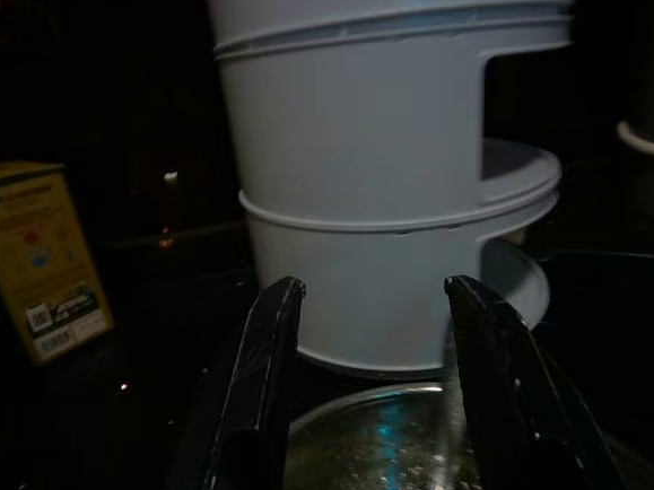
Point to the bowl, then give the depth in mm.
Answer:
(374, 456), 187 mm

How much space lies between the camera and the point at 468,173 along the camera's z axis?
0.256m

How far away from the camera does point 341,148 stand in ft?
0.836

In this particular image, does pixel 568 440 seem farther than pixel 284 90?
No

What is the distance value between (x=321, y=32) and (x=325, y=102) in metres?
0.035

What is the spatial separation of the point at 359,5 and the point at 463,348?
0.620ft

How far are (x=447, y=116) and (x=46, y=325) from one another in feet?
1.087

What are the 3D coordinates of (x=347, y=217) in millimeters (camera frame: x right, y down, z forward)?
(12, -17, 270)

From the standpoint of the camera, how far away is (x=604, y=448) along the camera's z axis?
63 millimetres

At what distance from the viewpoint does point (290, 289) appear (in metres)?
0.100

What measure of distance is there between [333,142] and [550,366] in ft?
0.651

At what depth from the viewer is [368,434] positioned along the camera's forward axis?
19.2cm

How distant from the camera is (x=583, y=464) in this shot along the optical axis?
0.061m

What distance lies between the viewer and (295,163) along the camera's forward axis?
27.2 centimetres

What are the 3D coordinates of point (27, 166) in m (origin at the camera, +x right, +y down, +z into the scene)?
(-0.229, -0.060, 0.358)

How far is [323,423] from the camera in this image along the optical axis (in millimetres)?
191

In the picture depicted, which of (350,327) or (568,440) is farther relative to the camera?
(350,327)

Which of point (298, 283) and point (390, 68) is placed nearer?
point (298, 283)
